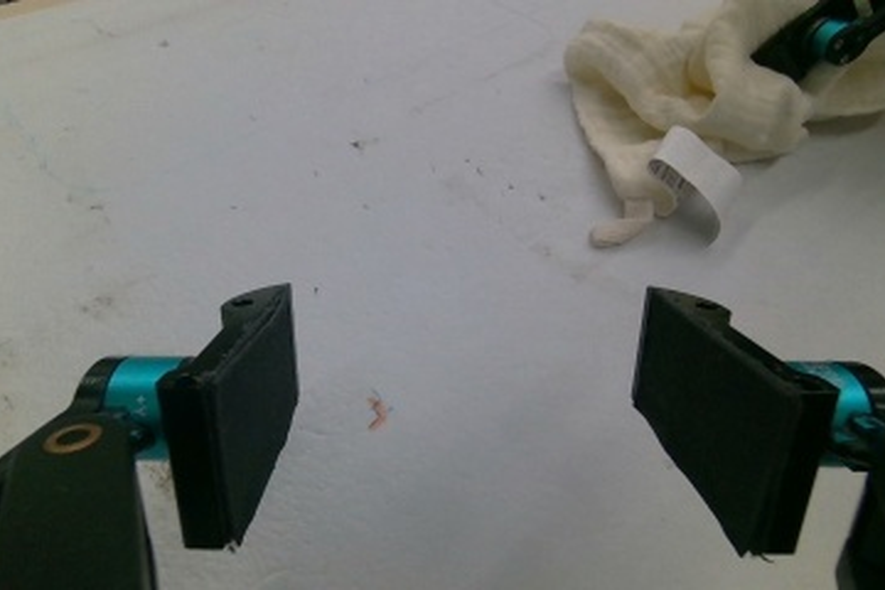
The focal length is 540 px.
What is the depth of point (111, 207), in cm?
22.2
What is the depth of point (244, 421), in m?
0.079
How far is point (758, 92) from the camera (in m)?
0.228
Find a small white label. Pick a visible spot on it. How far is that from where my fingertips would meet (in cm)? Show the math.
Where the fingertips would meet: at (461, 330), depth ≈ 11.4 cm
Small white label: at (692, 173), depth ≈ 21.5 cm
Forward = object depth − fingertip depth = 21.5 − 11.4 = 10.1 cm
Right of the fingertips ≈ 10.2 cm
Down from the fingertips ≈ -5.7 cm
Distance = √(forward² + right² + down²) = √(10.1² + 10.2² + (-5.7)²) = 15.4 cm
